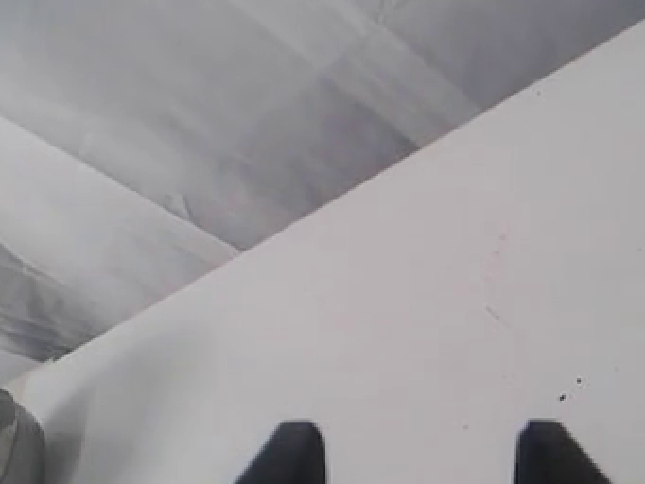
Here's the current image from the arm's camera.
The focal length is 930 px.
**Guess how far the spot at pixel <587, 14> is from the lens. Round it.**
23 inches

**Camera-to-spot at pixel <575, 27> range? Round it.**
24 inches

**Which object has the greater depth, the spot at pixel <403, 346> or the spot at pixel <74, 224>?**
the spot at pixel <74, 224>

